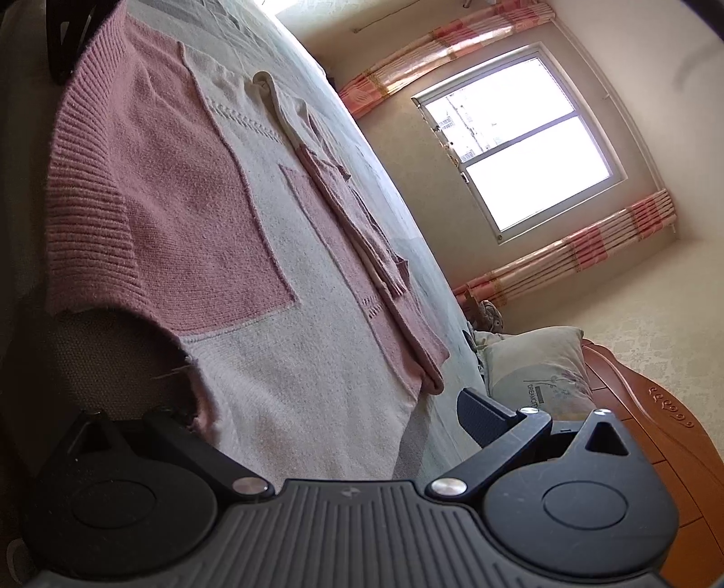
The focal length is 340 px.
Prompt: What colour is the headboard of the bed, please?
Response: Reddish brown.

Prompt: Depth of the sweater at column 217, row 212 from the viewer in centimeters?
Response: 19.2 centimetres.

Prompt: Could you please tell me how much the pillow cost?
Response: I'm afraid I can't tell the pillow's price from the photo.

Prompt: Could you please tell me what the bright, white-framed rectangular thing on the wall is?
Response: A window.

